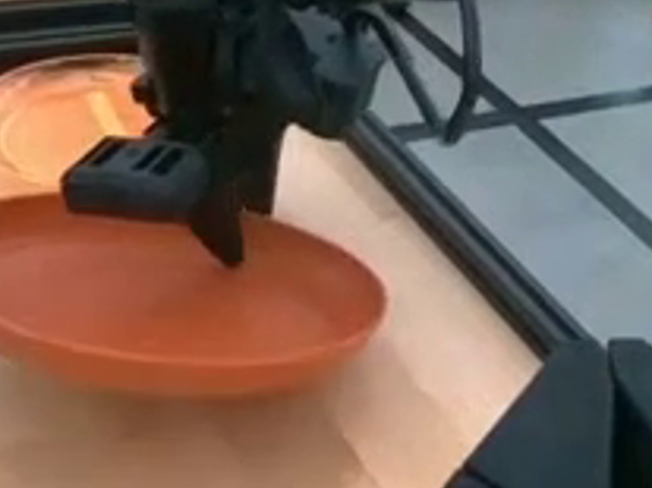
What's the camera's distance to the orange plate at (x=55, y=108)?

I'd estimate 24.2 inches.

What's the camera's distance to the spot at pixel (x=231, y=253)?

I'd estimate 20.0 inches.

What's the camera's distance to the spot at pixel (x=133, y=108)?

I'd estimate 24.5 inches.

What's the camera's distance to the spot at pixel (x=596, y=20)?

I'd estimate 104.0 inches.

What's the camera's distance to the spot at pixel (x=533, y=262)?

I'd estimate 70.9 inches.

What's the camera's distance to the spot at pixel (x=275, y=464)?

I'd estimate 16.7 inches.

